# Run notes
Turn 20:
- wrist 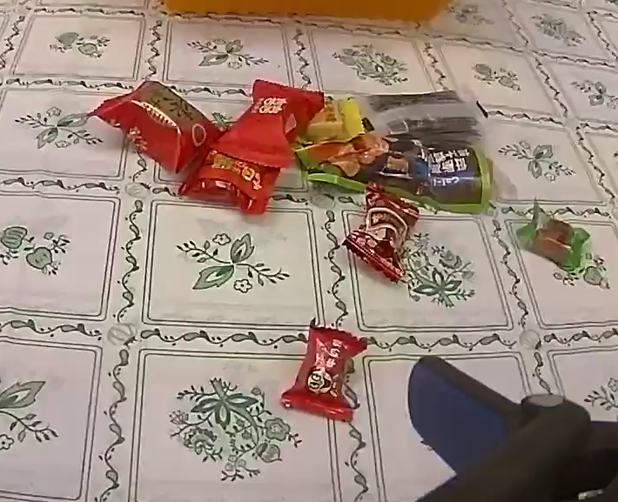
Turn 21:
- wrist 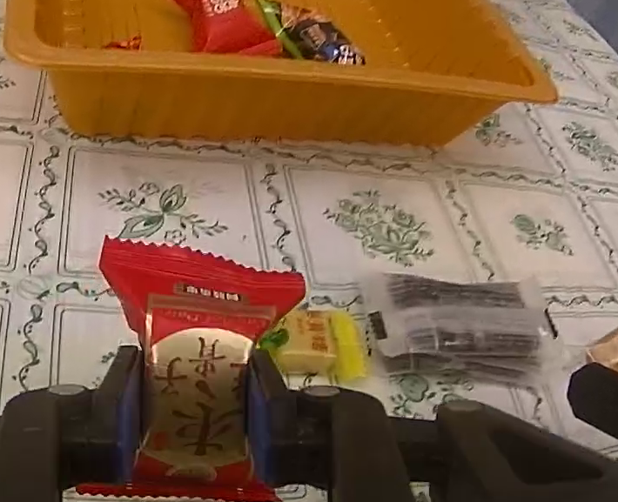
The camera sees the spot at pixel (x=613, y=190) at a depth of 39.9 cm.
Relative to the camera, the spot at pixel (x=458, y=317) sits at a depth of 25.3 cm.
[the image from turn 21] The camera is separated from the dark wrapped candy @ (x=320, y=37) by 34.1 cm.
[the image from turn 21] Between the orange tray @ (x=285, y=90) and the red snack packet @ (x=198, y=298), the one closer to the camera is the red snack packet.
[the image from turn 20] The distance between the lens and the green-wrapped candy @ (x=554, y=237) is 35.5 cm.
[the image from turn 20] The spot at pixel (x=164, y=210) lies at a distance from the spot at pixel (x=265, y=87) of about 10.4 cm.
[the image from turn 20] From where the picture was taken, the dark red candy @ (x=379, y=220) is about 33.6 cm away.
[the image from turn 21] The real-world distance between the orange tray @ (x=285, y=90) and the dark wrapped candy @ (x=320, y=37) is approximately 8.0 cm.
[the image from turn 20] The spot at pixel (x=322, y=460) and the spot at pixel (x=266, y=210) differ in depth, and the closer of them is the spot at pixel (x=322, y=460).
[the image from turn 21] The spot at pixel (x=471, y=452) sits 8.7 cm from the camera.
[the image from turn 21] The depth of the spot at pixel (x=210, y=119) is 29.0 cm.
